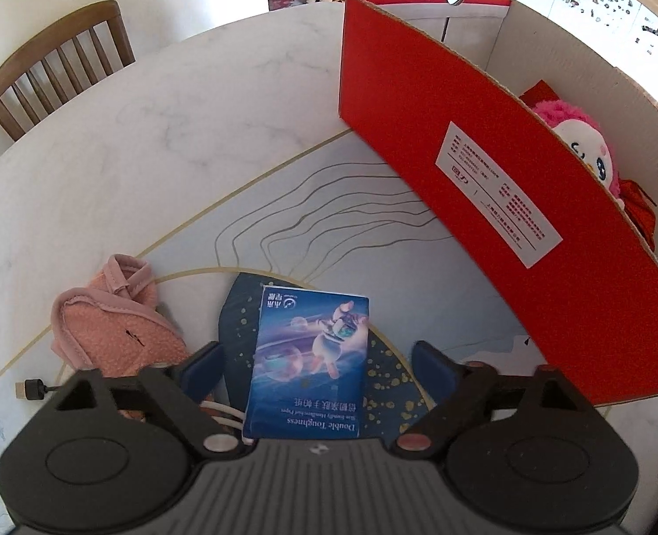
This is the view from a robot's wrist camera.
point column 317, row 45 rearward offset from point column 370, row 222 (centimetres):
10.2
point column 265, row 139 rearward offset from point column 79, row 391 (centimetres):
17.1
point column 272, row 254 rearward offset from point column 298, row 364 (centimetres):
7.3
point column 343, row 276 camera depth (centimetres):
19.3
